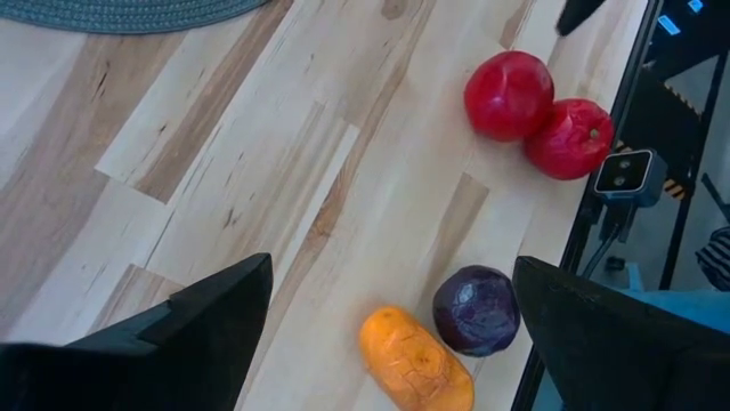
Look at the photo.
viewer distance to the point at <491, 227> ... 31.8cm
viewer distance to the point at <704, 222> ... 176.6cm
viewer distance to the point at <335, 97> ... 27.4cm
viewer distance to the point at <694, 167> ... 176.2cm
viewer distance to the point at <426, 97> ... 30.2cm
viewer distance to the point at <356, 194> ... 27.5cm
